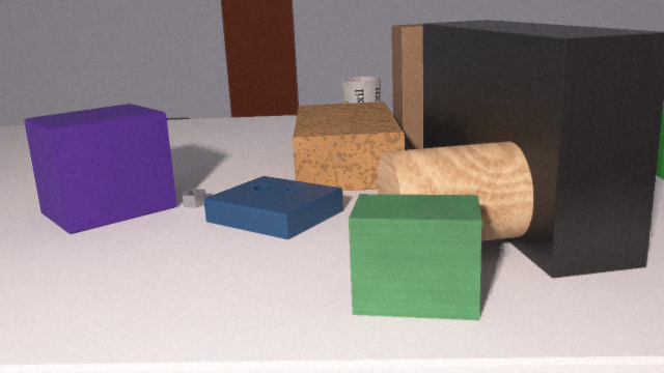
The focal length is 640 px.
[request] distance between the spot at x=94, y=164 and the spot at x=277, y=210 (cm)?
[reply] 12.1
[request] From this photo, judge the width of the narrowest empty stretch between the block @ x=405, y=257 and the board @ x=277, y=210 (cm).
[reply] 7.3
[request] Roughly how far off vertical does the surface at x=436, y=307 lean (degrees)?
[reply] 0
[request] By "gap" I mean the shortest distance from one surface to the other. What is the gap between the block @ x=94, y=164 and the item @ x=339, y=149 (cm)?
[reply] 8.3
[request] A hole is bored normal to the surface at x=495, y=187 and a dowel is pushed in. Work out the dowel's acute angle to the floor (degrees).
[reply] 23
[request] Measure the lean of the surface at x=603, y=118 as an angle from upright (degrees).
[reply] 0
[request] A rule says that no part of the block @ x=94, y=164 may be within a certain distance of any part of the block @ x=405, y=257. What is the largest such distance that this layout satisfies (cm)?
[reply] 17.8
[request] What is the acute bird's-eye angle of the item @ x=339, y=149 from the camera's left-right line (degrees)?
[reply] 89
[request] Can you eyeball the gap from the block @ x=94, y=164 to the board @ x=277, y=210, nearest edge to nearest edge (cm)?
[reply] 3.9
